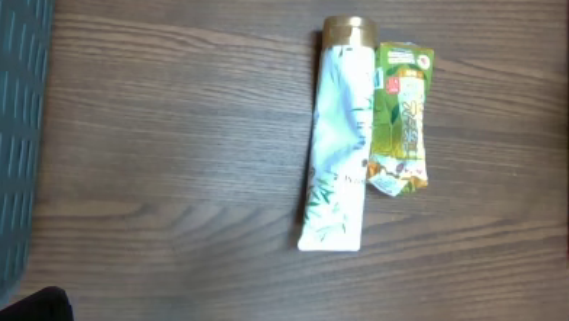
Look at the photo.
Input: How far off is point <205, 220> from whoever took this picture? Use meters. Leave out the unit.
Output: 0.433
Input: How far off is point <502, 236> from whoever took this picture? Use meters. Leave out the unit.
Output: 0.478
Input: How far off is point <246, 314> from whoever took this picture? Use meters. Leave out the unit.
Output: 0.435
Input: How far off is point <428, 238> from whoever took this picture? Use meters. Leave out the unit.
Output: 0.465
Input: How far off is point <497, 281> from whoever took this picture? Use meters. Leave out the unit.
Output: 0.474
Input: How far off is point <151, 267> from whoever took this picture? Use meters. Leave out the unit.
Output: 0.424
